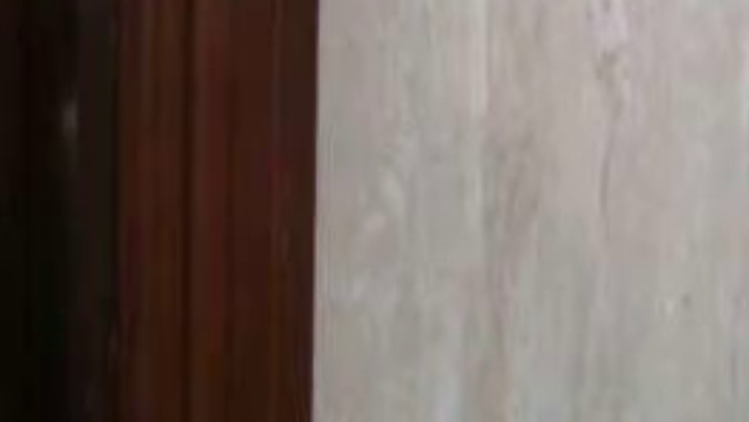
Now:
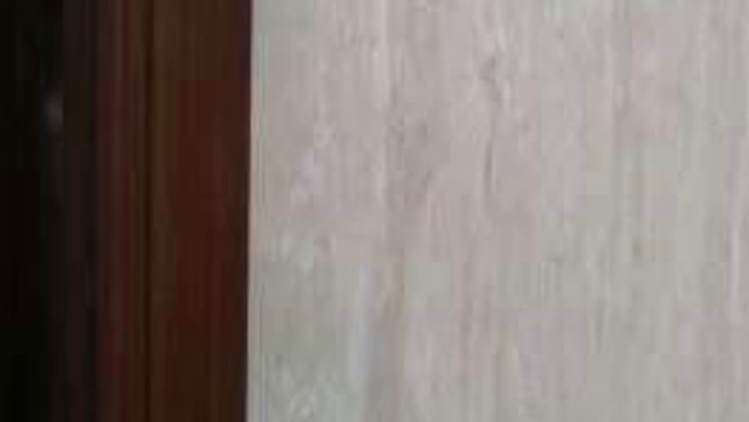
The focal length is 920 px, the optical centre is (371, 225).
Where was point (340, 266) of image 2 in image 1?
[425, 311]
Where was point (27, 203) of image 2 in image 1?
[41, 235]
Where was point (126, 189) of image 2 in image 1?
[160, 220]
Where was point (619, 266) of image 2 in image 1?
out of view
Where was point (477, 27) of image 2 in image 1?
[592, 13]
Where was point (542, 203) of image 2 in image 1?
[669, 230]
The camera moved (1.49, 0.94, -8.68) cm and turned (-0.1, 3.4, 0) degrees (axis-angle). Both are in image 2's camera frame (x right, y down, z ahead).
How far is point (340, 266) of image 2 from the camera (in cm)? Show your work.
Match in image 1: (425, 311)
Lens distortion: small, but non-square pixels can throw off triangulation
Depth by eye ≈ 45.0 cm
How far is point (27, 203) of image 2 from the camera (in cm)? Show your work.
Match in image 1: (41, 235)
Lens distortion: small
Without the rotation = (41, 235) rotated by (0.1, -3.4, 0) degrees = (-22, 234)
Disparity in x = -22 - 27 = -49 px
Pixels from centre = -22 - 371 = -393 px
Depth = (focal length × move right - pixels from centre × move ahead) / disparity = (920 × 1.49 - (-393) × (-8.68)) / (-49) = (1370.8 - 3411.24) / (-49) = -2040.44 / (-49) = 41.6 cm
